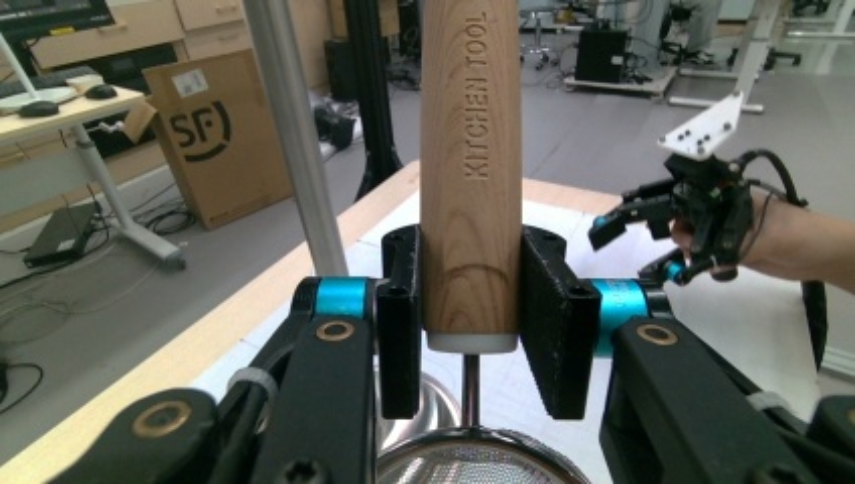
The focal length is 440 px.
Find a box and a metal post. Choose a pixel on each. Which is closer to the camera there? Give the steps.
Box: at (212, 124), depth ≈ 168.8 cm
Metal post: at (265, 27), depth ≈ 18.4 cm
Comparison: 18.4 < 168.8
Answer: metal post
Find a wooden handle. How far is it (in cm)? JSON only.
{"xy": [470, 55], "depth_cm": 9.2}
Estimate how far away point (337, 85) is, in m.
3.13
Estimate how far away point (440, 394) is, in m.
0.39
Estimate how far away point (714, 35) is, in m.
3.69
